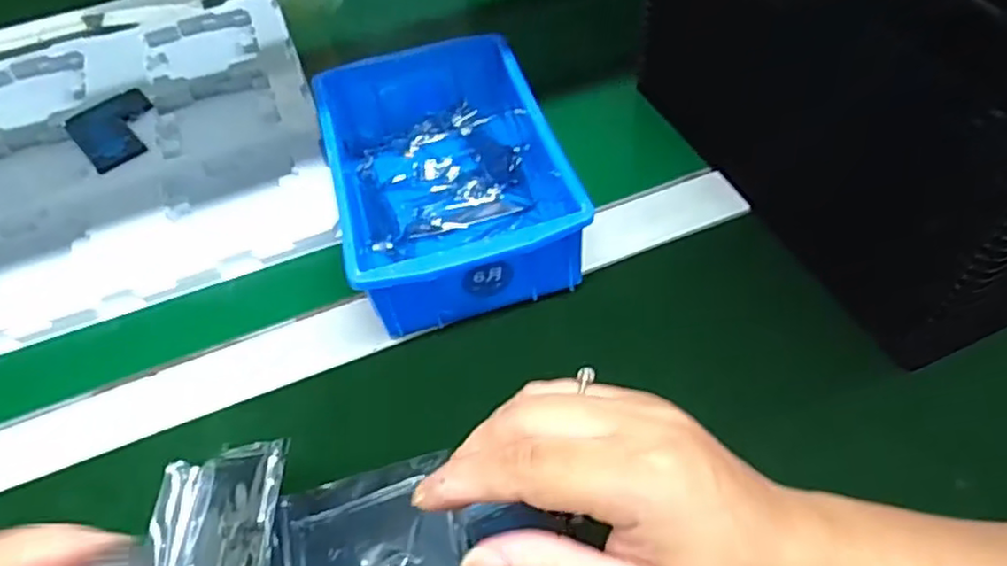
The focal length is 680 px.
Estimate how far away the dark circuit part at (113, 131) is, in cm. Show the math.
Endpoints: (76, 145), (152, 104)
Real size ≈ 6.4 cm
Size in pixels = √((152 − 76)² + (145 − 104)²) = 86 px
Distance = focal length × real size / size in pixels = 680 × 6.4 / 86 = 50.6 cm
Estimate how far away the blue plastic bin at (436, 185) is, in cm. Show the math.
Endpoints: (417, 47), (489, 313)
Real size ≈ 17.3 cm
Size in pixels = √((489 − 417)² + (313 − 47)²) = 276 px
Distance = focal length × real size / size in pixels = 680 × 17.3 / 276 = 42.6 cm
